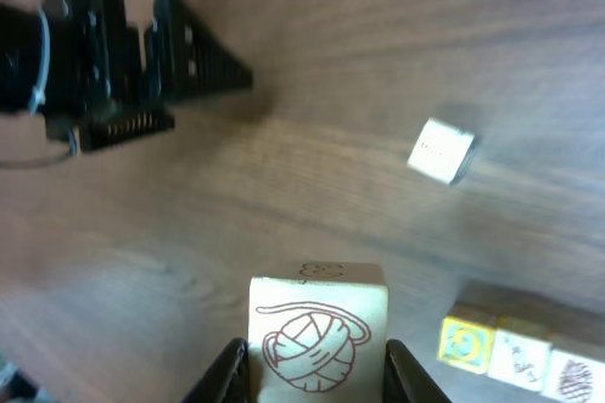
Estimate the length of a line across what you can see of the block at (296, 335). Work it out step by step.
Physical size ~ 3.0 cm
Endpoints: (248, 334), (385, 339)
Size in the image = sqrt((385 - 248)**2 + (339 - 334)**2) = 137 px
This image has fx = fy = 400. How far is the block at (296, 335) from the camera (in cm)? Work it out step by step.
Depth = focal length * physical size / size in the image = 400 * 3.0 / 137 = 8.8 cm
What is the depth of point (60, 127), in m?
0.25
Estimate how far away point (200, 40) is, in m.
0.25
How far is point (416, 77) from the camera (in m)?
0.27
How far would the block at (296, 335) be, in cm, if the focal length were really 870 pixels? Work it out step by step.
Depth = focal length * physical size / size in the image = 870 * 3.0 / 137 = 19.1 cm
